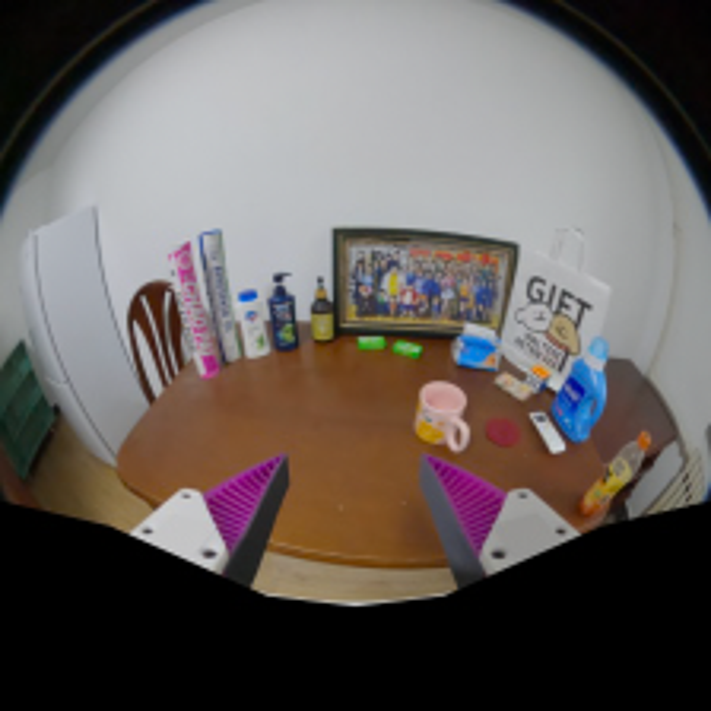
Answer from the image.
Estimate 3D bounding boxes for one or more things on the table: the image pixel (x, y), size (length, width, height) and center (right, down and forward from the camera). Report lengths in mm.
pink mug: [439, 414]; [125, 104, 94]; [188, 128, 547] mm

